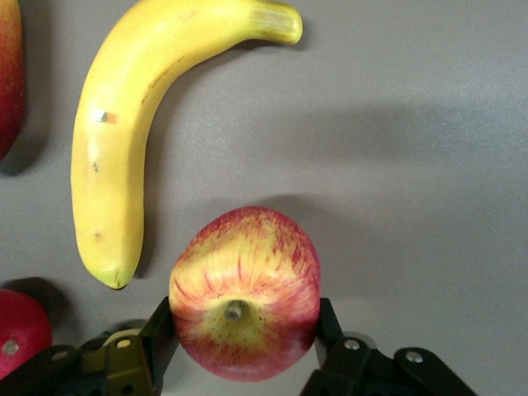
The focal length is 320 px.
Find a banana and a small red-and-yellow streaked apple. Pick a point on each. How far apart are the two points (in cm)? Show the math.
Banana: at (162, 37), depth ≈ 15.6 cm
Small red-and-yellow streaked apple: at (244, 288), depth ≈ 12.3 cm
Gap in the image plane ≈ 12.2 cm
Depth gap = 15.6 − 12.3 = 3.3 cm
Distance = √(gap in the image plane² + depth gap²) = √(12.2² + 3.3²) = 12.6 cm
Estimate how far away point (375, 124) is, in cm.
18.7
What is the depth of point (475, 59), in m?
0.175
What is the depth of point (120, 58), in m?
0.157
